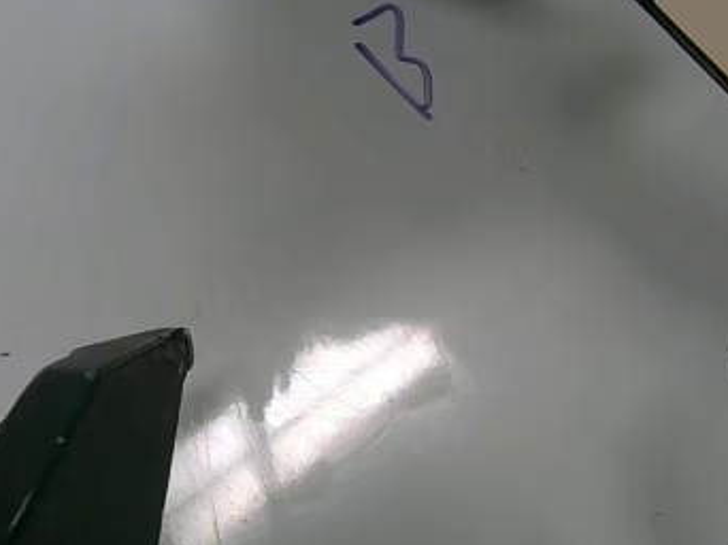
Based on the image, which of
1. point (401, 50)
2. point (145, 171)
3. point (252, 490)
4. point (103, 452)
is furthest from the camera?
point (401, 50)

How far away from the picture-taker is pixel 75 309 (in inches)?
5.08

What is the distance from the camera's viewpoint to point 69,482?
7.0 centimetres

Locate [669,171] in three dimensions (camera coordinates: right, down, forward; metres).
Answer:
(0.072, -0.024, 0.196)

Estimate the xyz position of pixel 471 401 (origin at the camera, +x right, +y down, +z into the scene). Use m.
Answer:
(0.019, 0.022, 0.144)

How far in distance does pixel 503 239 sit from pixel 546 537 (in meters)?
0.059

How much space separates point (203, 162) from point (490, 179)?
0.195ft

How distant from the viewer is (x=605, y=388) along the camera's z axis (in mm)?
155

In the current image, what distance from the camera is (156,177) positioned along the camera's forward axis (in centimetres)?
14.6

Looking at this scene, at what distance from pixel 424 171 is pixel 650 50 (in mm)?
89

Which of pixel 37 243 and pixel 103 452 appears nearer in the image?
pixel 103 452

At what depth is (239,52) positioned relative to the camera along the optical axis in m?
0.168

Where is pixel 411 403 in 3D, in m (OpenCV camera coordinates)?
(0.008, 0.022, 0.140)

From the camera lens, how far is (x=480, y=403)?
0.145 metres

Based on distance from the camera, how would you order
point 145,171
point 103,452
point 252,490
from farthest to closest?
point 145,171 > point 252,490 > point 103,452

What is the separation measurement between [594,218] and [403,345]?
0.059m

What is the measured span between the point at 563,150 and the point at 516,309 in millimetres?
48

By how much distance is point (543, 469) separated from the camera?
0.142 m

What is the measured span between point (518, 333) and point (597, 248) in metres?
0.032

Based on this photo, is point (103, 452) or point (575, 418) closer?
point (103, 452)

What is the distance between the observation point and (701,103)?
214 mm

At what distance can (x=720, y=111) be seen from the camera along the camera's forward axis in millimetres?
216

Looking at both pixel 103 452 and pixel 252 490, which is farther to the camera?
pixel 252 490
